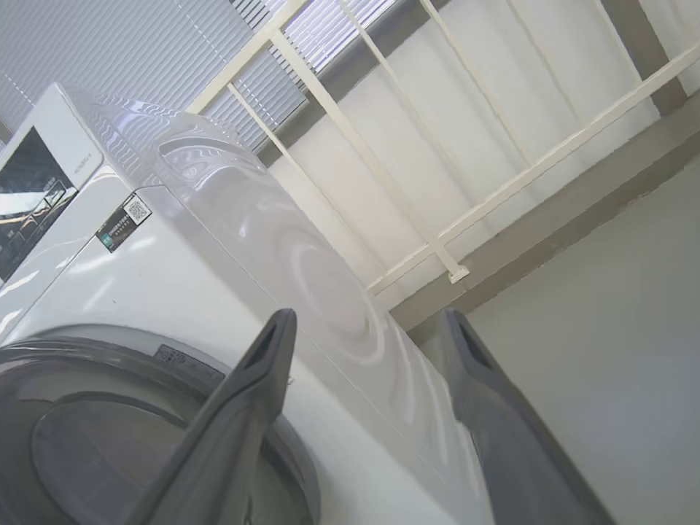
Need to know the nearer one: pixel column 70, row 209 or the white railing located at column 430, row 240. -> Pixel column 70, row 209
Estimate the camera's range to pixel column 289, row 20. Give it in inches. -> 39.4 in
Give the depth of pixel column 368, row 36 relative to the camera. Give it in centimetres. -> 103.1 cm
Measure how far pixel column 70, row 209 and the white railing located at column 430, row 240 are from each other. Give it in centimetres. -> 96.2 cm
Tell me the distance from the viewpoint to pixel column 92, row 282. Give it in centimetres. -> 35.8 cm
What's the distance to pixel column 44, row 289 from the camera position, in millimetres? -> 367 mm
